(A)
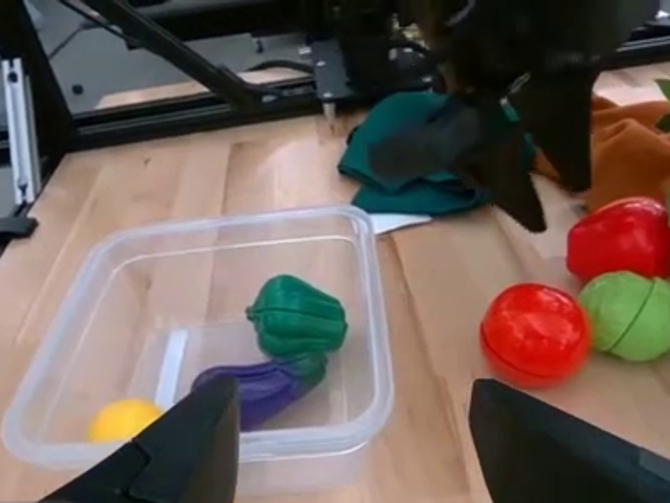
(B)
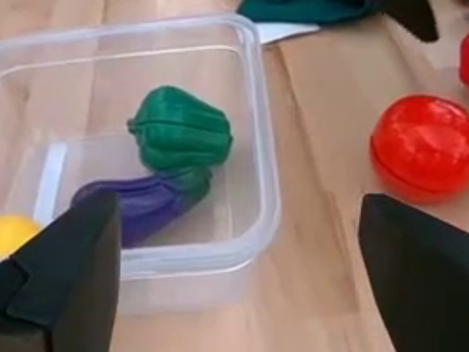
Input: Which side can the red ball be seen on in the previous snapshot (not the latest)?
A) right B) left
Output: A)
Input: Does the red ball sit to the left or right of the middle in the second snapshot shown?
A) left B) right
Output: B)
